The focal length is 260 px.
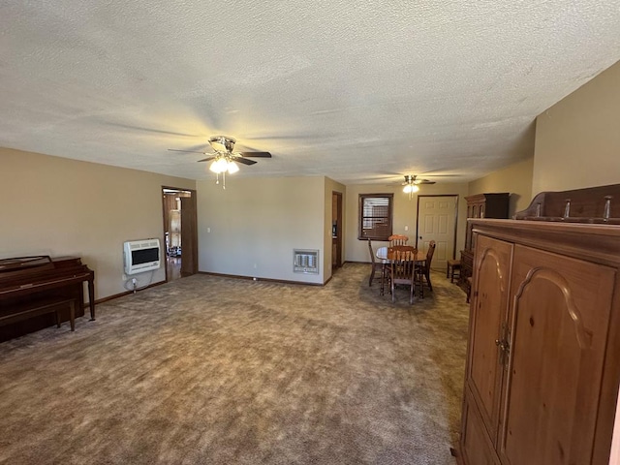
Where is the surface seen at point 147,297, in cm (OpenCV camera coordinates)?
(-291, 117, 470)

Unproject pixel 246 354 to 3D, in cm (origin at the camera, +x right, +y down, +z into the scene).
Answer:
(-69, 133, 288)

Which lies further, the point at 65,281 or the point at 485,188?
the point at 485,188

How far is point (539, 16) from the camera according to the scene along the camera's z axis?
1.03 m

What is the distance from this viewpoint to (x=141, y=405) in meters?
2.10

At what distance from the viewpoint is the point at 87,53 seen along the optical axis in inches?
51.9

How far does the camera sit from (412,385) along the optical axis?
7.86 feet

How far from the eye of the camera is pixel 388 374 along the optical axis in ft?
8.38

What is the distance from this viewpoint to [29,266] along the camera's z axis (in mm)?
3215

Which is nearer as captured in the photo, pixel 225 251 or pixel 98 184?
pixel 98 184

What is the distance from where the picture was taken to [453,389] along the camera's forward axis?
2336 millimetres

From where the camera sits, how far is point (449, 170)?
4770mm

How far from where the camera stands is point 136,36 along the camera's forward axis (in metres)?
1.18

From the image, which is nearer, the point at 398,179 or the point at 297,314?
the point at 297,314

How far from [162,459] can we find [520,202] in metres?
4.96

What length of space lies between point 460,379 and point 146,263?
522cm

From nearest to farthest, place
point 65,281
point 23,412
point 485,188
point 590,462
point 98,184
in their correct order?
point 590,462 → point 23,412 → point 65,281 → point 98,184 → point 485,188

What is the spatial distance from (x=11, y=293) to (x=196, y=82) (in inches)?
132

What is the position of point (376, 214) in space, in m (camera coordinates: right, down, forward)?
(1.91, -0.52, 7.57)

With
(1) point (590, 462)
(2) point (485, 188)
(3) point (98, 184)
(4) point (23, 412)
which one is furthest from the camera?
(2) point (485, 188)

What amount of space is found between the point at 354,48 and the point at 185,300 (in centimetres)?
460

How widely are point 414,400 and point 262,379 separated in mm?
1343

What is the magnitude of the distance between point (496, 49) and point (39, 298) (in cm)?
518
